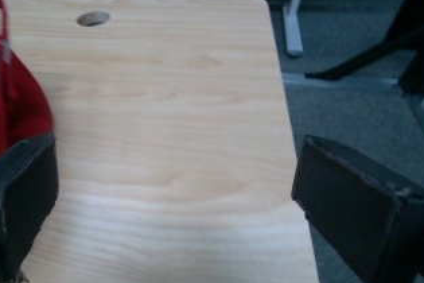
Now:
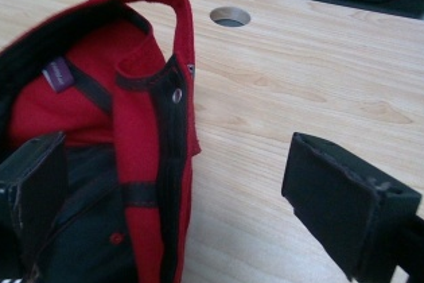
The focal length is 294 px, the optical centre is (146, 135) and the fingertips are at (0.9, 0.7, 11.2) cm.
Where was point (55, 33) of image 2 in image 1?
out of view
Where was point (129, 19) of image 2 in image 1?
out of view
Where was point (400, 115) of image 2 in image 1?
[214, 60]
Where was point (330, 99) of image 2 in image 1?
[165, 60]
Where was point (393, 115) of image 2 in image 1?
[209, 61]
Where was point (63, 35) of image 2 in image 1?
out of view
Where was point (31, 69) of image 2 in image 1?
out of view
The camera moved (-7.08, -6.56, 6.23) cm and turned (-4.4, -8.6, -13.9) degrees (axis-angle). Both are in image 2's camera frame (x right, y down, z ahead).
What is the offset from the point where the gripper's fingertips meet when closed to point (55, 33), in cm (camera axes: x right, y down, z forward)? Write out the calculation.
In image 1: out of view, so can't triangulate
Estimated depth: about 19.1 cm
Right of the camera = (x - centre x) * depth / focal length = (55 - 146) * 19.1 / 294 = -5.9 cm
Down from the camera = (y - centre y) * depth / focal length = (33 - 135) * 19.1 / 294 = -6.6 cm
From the fingertips = (right, down, depth) - fingertips = (-5.9, -6.6, 19.1) - (0.9, 0.7, 11.2) = (-6.8, -7.3, 7.9) cm
Between the fingers? no
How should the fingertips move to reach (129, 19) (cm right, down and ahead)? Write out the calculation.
In image 1: out of view, so can't triangulate
Estimated depth: about 20.1 cm
Right of the camera = (x - centre x) * depth / focal length = (129 - 146) * 20.1 / 294 = -1.2 cm
Down from the camera = (y - centre y) * depth / focal length = (19 - 135) * 20.1 / 294 = -7.9 cm
From the fingertips = (right, down, depth) - fingertips = (-1.2, -7.9, 20.1) - (0.9, 0.7, 11.2) = (-2.1, -8.6, 8.9) cm
Between the fingers? no
